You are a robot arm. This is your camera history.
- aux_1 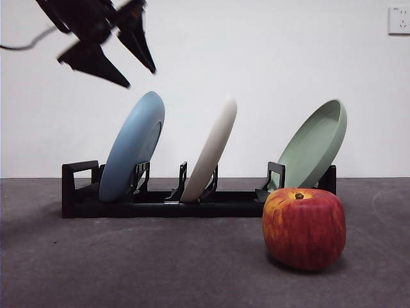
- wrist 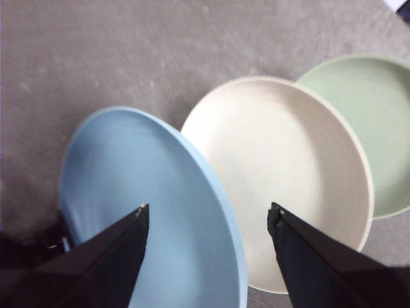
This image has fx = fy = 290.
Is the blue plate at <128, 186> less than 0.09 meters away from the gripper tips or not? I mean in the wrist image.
No
